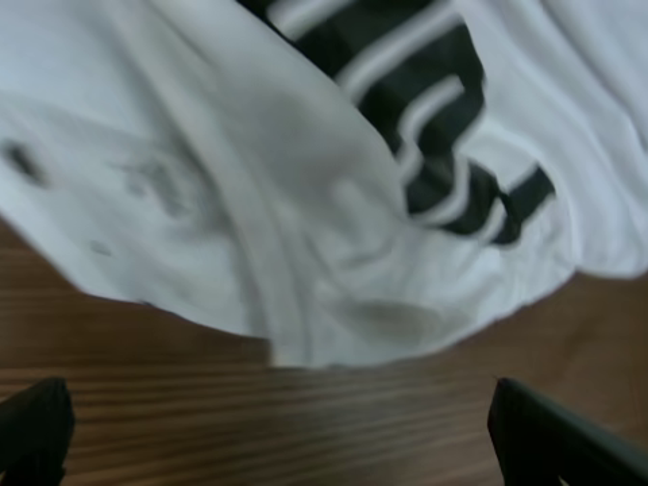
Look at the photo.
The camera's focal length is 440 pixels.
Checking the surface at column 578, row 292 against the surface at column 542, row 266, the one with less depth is the surface at column 542, row 266.
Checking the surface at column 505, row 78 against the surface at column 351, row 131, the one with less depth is the surface at column 351, row 131.
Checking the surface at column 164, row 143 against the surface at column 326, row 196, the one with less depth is the surface at column 164, row 143.
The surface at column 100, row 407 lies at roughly six inches from the camera.
